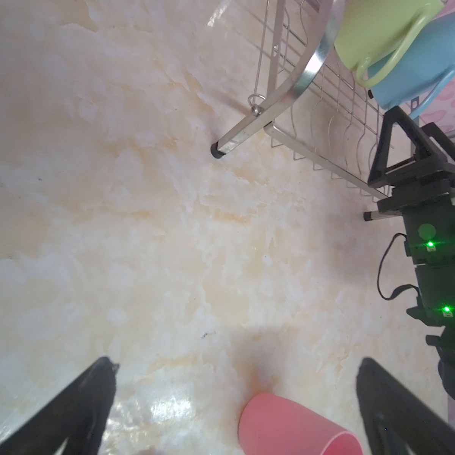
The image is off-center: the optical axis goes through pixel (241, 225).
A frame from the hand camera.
Taking the point where the gripper's fingers meet when closed as the origin, give the x, y, z location of the pink tumbler in inches along the camera axes, x right, y down, z forward. (1.7, 4.8, 5.5)
